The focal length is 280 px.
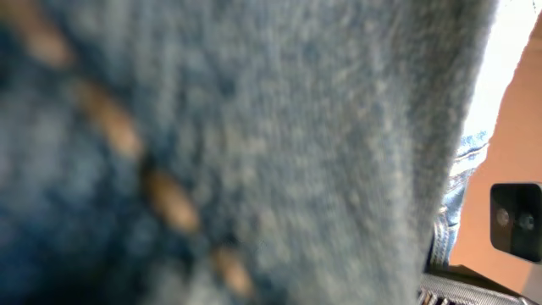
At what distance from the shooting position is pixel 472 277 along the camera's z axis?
143mm

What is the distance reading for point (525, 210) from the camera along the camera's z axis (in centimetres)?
15.1

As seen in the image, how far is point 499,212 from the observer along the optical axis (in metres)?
0.165

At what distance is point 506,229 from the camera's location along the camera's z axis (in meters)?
0.160
